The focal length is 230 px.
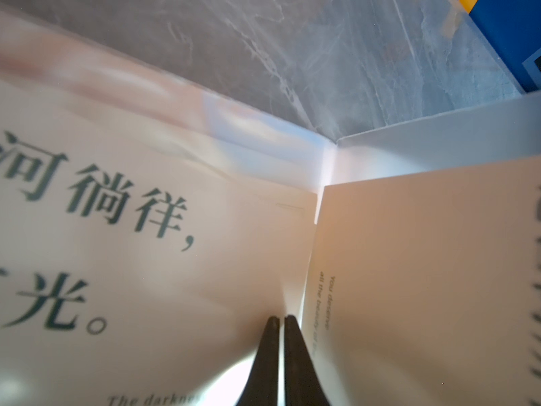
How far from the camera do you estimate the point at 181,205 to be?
86 mm

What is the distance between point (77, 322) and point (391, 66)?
0.213m

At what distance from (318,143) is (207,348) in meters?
0.107

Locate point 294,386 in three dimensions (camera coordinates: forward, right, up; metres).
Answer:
(0.064, 0.007, -0.048)

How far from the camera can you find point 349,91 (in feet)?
0.461

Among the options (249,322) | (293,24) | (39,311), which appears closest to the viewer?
(39,311)

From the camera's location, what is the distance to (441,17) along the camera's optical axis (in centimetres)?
19.0

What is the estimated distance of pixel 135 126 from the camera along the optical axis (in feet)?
0.277

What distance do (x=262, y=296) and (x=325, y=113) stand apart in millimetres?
100

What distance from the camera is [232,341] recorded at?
0.095 m

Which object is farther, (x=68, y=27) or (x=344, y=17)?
(x=344, y=17)

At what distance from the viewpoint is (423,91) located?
0.180 metres

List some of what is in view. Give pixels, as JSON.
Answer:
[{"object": "facing card", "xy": [440, 281]}, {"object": "large-print card", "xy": [107, 246]}]

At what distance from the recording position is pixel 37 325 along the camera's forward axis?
68mm

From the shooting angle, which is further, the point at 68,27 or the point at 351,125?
the point at 351,125

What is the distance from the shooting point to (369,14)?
0.147 metres

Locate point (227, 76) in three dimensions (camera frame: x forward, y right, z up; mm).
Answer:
(104, -20, 54)

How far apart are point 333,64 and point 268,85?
1.93 inches
